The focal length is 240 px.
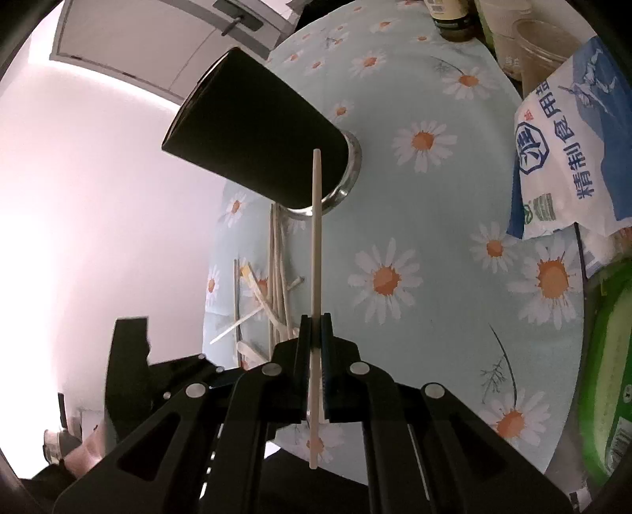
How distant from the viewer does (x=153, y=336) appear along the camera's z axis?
3.892ft

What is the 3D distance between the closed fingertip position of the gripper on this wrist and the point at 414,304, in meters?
0.086

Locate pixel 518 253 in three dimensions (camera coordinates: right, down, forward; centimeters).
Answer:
(14.3, -0.6, 12.4)

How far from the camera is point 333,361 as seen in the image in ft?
0.277

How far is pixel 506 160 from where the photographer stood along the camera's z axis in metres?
0.134

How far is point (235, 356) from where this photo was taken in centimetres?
29.6

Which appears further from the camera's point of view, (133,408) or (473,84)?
(473,84)

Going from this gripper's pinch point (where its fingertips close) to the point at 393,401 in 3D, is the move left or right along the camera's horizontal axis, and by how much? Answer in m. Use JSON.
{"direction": "right", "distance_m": 0.024}

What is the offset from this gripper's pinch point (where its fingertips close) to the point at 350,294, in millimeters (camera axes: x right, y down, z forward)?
(31, -9, 79)

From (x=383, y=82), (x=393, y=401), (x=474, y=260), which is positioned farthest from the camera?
(x=383, y=82)

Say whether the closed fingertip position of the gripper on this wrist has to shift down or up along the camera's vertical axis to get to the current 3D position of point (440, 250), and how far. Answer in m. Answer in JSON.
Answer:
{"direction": "up", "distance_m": 0.046}

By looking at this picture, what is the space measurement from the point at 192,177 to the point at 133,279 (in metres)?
0.758

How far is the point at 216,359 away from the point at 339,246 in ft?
0.831

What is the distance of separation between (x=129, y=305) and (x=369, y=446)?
1.507 metres

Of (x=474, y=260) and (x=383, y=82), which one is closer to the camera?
(x=474, y=260)

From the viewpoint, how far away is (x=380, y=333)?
0.183 meters

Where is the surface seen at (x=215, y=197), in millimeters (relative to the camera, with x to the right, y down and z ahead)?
(-676, -447, 1550)

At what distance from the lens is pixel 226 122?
141 mm

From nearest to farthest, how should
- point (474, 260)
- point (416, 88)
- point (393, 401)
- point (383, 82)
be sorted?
point (393, 401), point (474, 260), point (416, 88), point (383, 82)

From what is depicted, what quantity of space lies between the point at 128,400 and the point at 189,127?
177 millimetres

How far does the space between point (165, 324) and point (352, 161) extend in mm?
1471

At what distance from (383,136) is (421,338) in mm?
193

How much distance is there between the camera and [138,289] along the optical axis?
112.9 cm

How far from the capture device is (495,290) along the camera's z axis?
13.2 centimetres

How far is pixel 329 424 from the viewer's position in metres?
0.189

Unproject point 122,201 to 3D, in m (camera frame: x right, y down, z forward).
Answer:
(-1.100, -0.351, 1.044)
